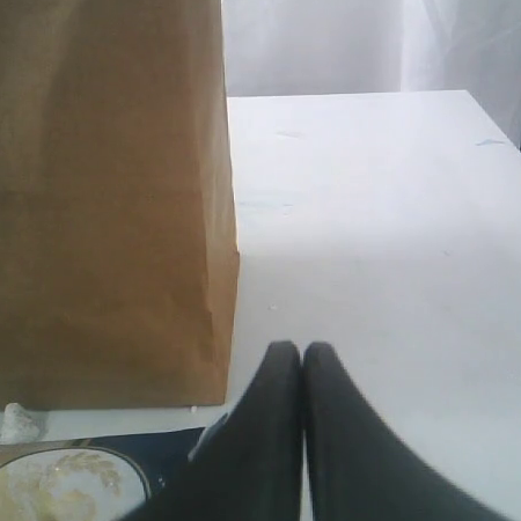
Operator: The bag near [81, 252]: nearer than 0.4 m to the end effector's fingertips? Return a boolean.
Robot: true
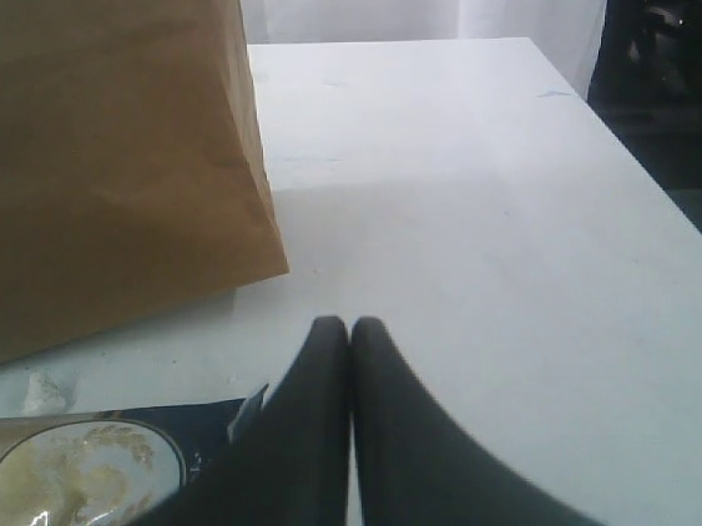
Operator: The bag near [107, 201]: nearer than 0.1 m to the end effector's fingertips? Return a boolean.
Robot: false
